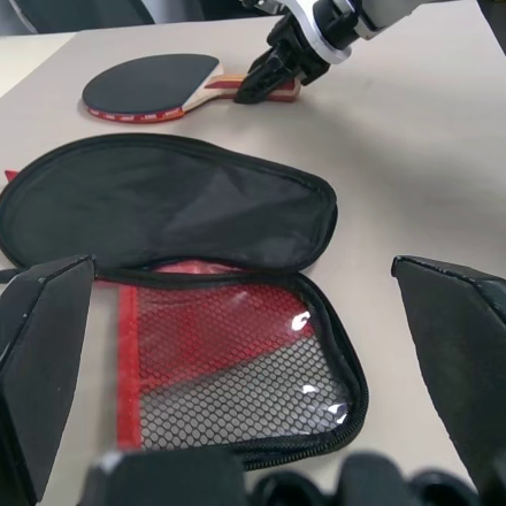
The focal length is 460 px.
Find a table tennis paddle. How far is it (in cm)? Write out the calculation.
Pixel: (156, 89)
Opposite edges: (83, 99), (244, 76)
Size in pixels = √((244 - 83)² + (99 - 76)²) = 163 px
Physical size ≈ 19.1 cm
Depth = focal length × physical size / size in pixels = 460 × 19.1 / 163 = 53.9 cm
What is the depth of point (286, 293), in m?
0.274
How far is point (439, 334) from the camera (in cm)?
8.5
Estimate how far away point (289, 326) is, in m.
0.256
